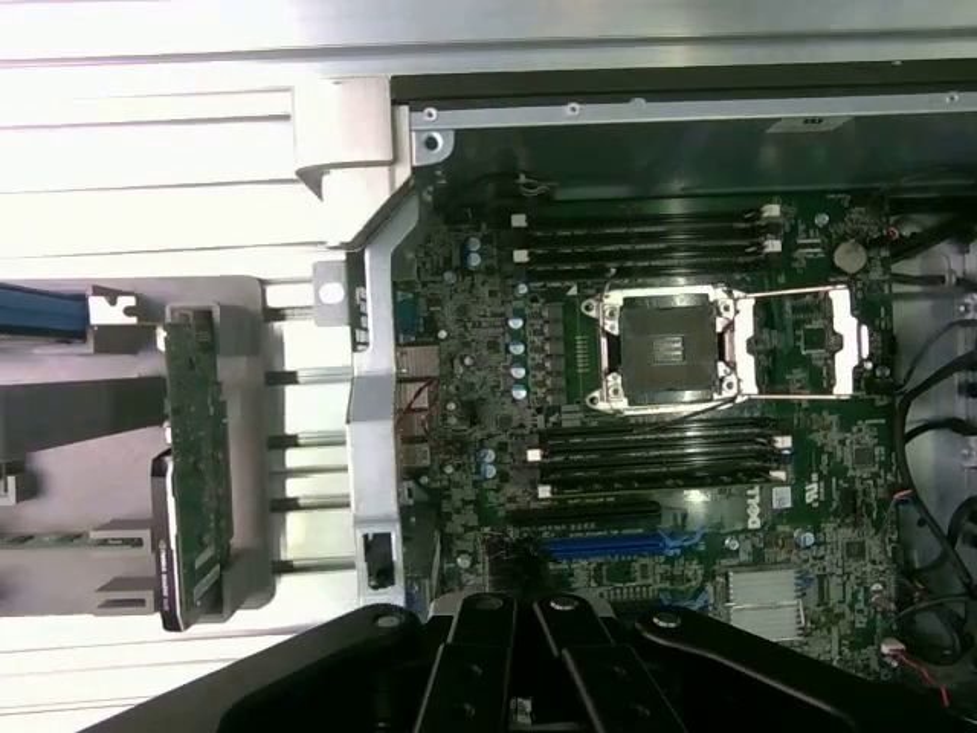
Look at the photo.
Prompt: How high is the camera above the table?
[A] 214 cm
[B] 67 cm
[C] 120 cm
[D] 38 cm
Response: [D]

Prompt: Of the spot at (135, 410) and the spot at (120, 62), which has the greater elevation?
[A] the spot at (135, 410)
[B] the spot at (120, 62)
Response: [A]

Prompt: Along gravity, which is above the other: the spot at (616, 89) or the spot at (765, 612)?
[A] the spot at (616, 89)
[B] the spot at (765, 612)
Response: [A]

